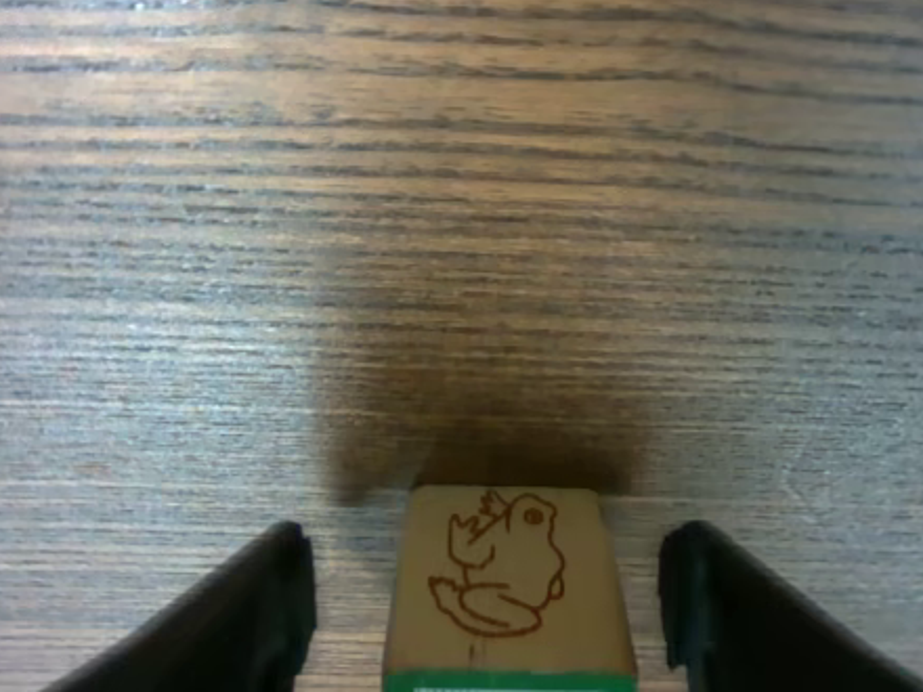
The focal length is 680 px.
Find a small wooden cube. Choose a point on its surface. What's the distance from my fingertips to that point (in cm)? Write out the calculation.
Where the fingertips would meet: at (492, 557), depth ≈ 9.5 cm
Small wooden cube: at (508, 619), depth ≈ 8.2 cm
Ahead = object depth − fingertip depth = 8.2 − 9.5 = -1.3 cm
Right of the fingertips ≈ 0.2 cm
Down from the fingertips ≈ 0.3 cm
Total distance = √(ahead² + right² + down²) = √((-1.3)² + 0.2² + 0.3²) = 1.3 cm
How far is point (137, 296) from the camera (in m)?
0.087
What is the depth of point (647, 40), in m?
0.073
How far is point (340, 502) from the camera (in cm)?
10.4
